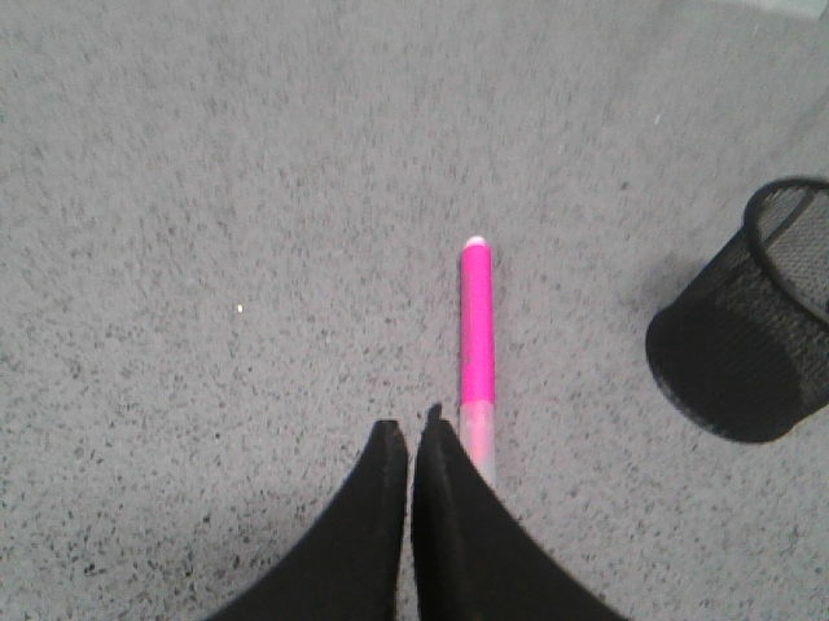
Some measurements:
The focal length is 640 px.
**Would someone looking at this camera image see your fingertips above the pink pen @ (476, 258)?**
No.

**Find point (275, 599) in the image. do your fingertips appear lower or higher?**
Higher.

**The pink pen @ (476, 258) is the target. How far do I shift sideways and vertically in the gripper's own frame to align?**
Right 3.5 cm, down 3.0 cm.

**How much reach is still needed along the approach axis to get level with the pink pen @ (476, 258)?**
Roughly 21.4 cm.

